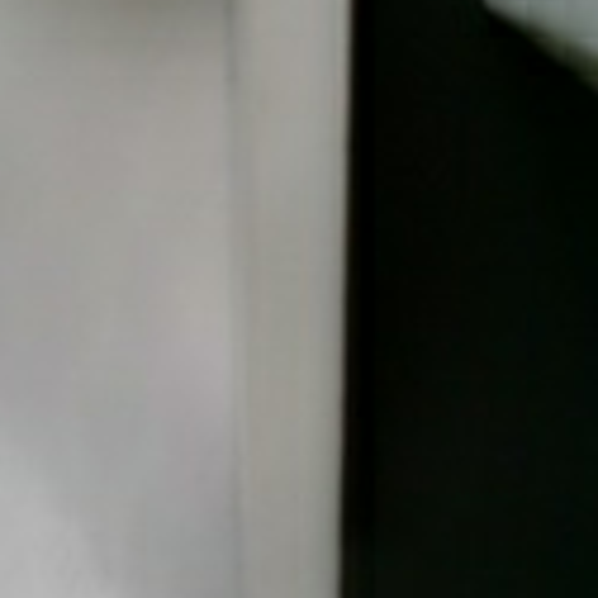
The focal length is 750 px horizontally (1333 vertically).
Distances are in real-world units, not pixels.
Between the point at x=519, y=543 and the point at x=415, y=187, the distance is 3.1 cm.
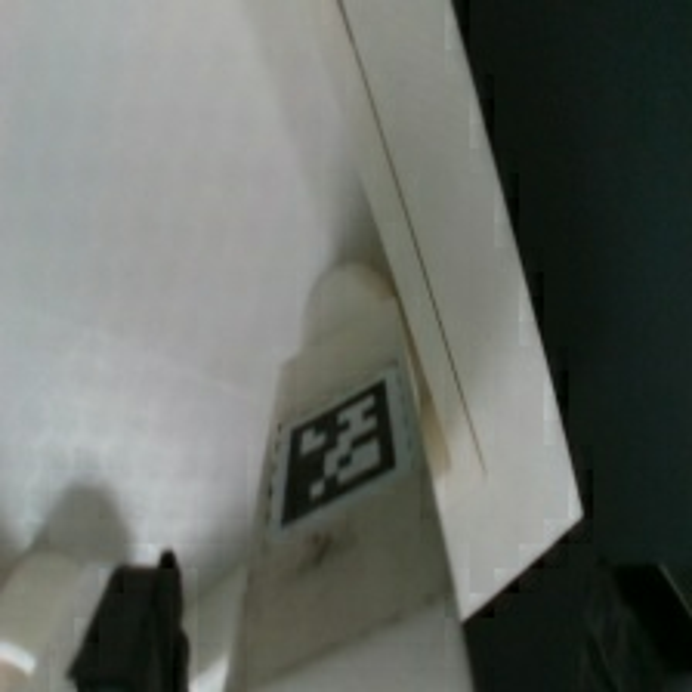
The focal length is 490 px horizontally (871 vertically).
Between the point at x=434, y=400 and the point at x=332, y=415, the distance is 3.8 cm.
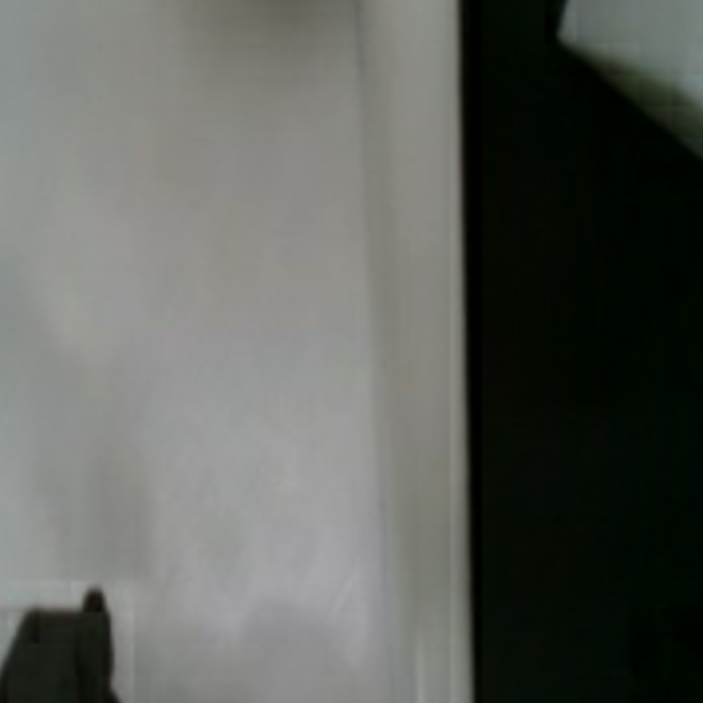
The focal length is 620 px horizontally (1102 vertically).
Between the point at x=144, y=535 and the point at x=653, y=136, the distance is 8.7 cm.
